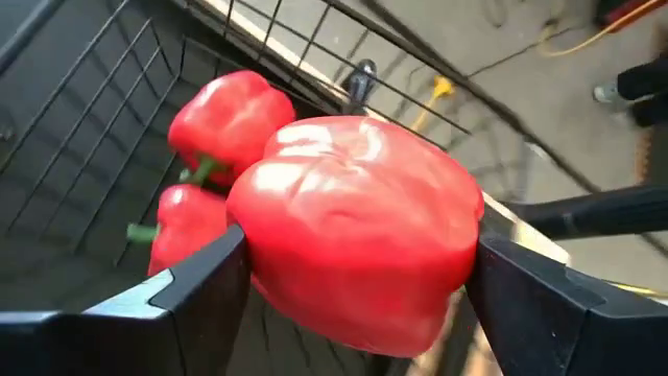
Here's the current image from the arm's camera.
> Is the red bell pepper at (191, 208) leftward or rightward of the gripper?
Left, judging by the image.
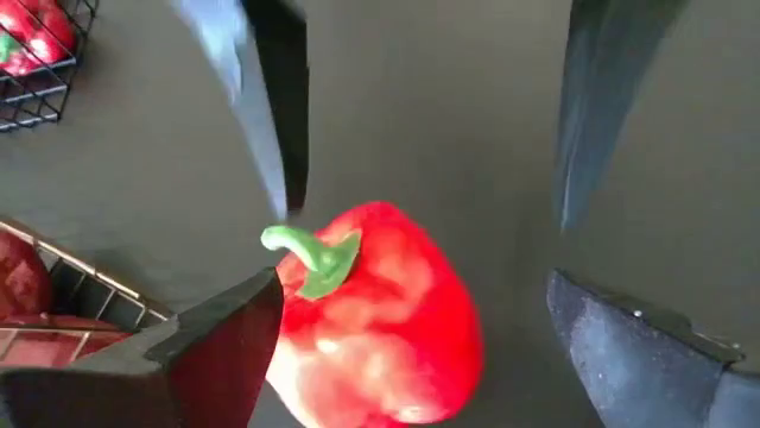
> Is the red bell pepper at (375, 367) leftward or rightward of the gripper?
Left, judging by the image.
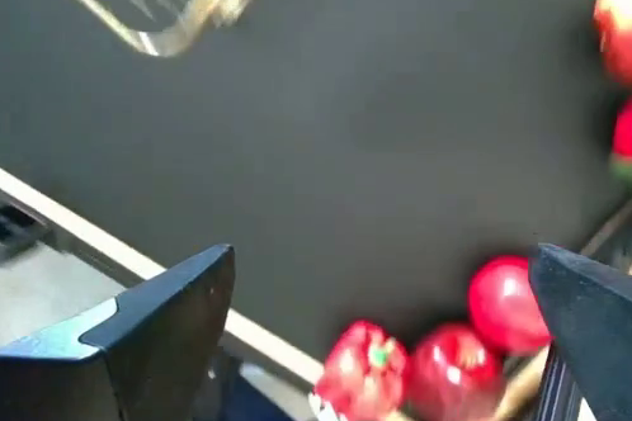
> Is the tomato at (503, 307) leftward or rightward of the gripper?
Right, judging by the image.
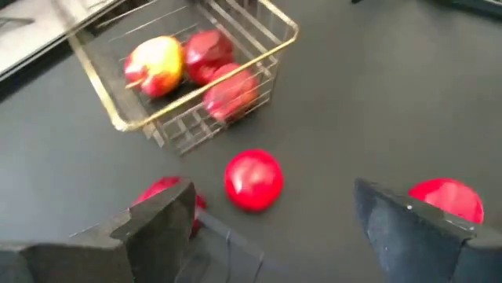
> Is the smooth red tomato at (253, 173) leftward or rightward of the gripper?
Left, judging by the image.
